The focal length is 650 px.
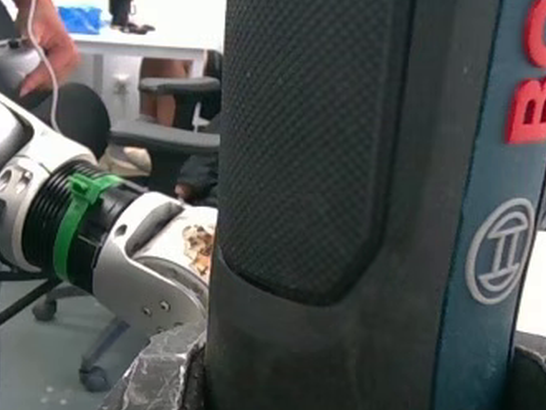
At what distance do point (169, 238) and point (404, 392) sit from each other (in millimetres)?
220

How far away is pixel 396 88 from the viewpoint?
0.06 meters

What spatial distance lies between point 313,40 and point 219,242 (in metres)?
0.02

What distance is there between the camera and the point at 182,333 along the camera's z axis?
0.09 m

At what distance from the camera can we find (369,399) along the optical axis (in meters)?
0.07

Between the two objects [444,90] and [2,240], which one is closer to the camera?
[444,90]

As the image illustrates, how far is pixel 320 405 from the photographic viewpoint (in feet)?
0.22

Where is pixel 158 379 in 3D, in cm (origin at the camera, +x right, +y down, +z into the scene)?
(-1.3, 2.0, 7.4)

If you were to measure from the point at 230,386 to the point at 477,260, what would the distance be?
31 mm

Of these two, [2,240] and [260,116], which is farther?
[2,240]

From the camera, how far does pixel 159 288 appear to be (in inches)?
10.61

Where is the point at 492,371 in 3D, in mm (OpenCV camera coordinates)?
(24, 18, 69)

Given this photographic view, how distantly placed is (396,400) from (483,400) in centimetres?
1.2

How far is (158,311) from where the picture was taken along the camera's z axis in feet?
0.90

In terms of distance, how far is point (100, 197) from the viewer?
29.3 centimetres

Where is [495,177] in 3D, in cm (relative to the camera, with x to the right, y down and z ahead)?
(2.1, -0.3, 6.2)

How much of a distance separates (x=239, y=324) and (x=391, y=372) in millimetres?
17

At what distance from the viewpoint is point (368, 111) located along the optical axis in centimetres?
6.0

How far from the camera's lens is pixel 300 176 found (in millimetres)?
63

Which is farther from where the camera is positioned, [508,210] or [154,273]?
[154,273]
